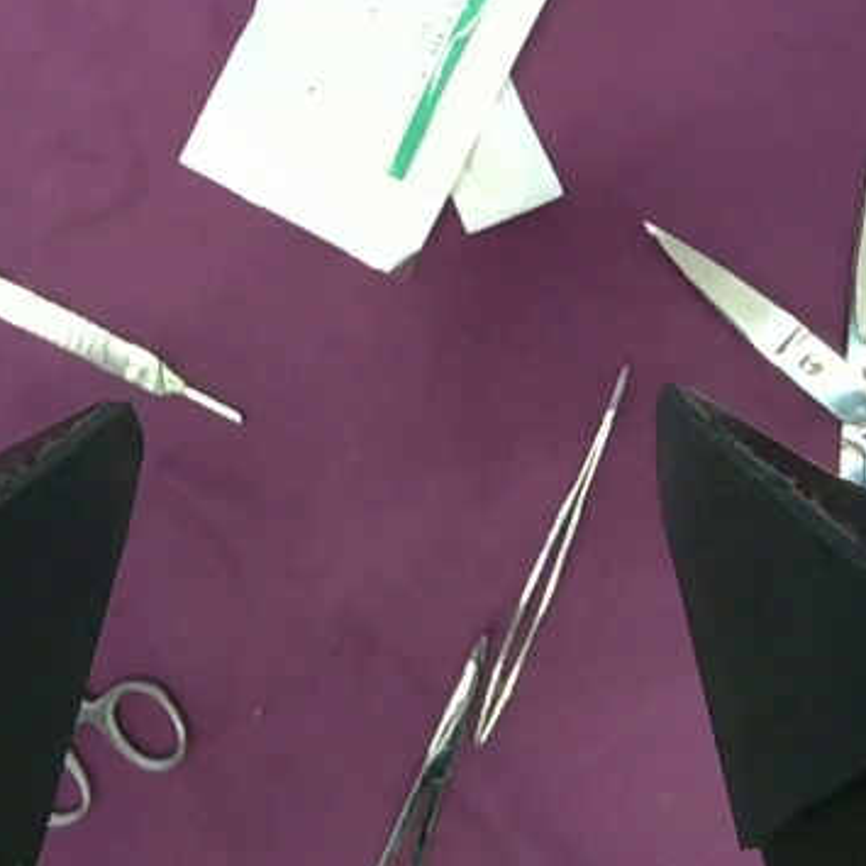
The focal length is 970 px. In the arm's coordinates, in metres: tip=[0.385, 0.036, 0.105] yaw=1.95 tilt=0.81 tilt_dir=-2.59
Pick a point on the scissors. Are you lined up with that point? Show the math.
Scissors: pixel (862, 359)
Going straight down, the gripper lands at: (463, 349)
Gap right in the picture ≈ 0.086 m
Gap up in the picture ≈ -0.001 m
Picture right, in the arm's axes = (cos(yaw), sin(yaw)) = (cos(1.95), sin(1.95)) = (-0.370, 0.929)
Picture up, in the arm's axes = (-sin(yaw), cos(yaw)) = (-0.929, -0.370)
Move = gap right × picture right + gap up × picture up = 0.086 × (-0.370, 0.929) + (-0.001) × (-0.929, -0.370) = (-0.031, 0.080) m
New position = tip + move = (0.385, 0.036) + (-0.031, 0.080) = (0.354, 0.116) m
Distance to move = √((-0.031)² + 0.080²) = 0.086 m
Lined up (within 0.02 m)? 0.086 ≥ 0.02, so no
